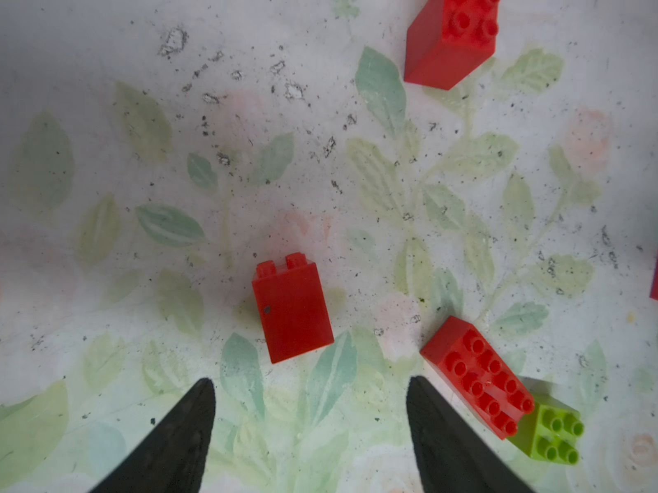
So how far away from us is pixel column 458, row 49 in this picture? In mm, please. Leave out the unit.
146
does the camera sit more than 200 millimetres from pixel column 215, row 311
no
camera distance: pixel column 197, row 252 less than pixel column 438, row 431?
no
Estimate how far pixel column 458, row 49 lies from pixel column 133, row 19 in the physical scene. In mm, please. Leave out the unit.
174
Depth of pixel column 88, row 132 from the viewer? In mm, please. Leave out the unit.
137
At what distance from the camera does pixel column 133, row 19 appear? In mm, please. Leave out the unit.
141
